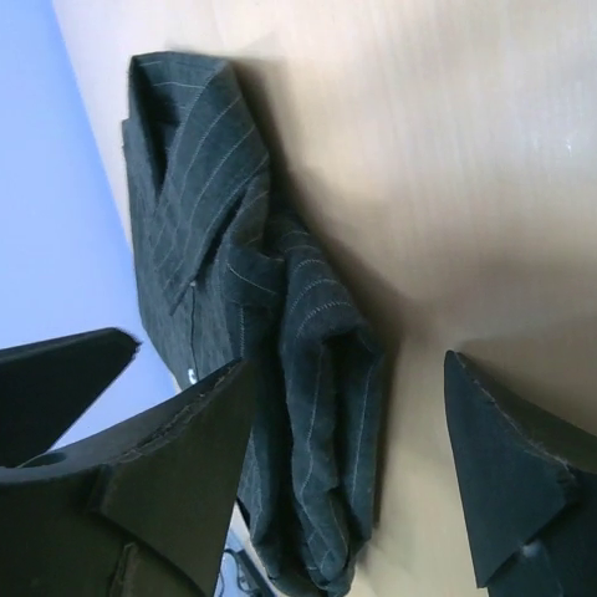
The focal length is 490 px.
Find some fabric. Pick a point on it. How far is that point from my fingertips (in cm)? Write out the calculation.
Where the fingertips would meet: at (349, 365), depth ≈ 14.9 cm
Fabric: at (238, 285), depth ≈ 17.9 cm
Forward = object depth − fingertip depth = 17.9 − 14.9 = 3.0 cm
Right of the fingertips ≈ -4.2 cm
Down from the fingertips ≈ -2.5 cm
Distance = √(forward² + right² + down²) = √(3.0² + (-4.2)² + (-2.5)²) = 5.7 cm
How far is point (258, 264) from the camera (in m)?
0.176
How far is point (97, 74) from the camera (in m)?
0.510
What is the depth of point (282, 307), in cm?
18.0
